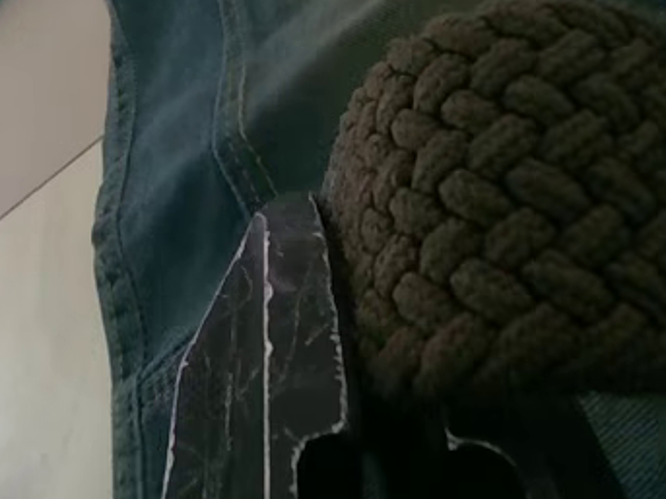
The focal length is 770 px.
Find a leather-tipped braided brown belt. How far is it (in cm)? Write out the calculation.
Location: (546, 235)
Edges: (611, 391), (632, 5)
Size in pixels = sqrt((632 - 611)^2 + (391 - 5)^2) = 387 px
True size: about 3.1 cm
Depth = focal length * true size / size in pixels = 770 * 3.1 / 387 = 6.2 cm
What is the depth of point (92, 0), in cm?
39.8
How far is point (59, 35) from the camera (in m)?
0.414
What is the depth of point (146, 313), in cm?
23.6
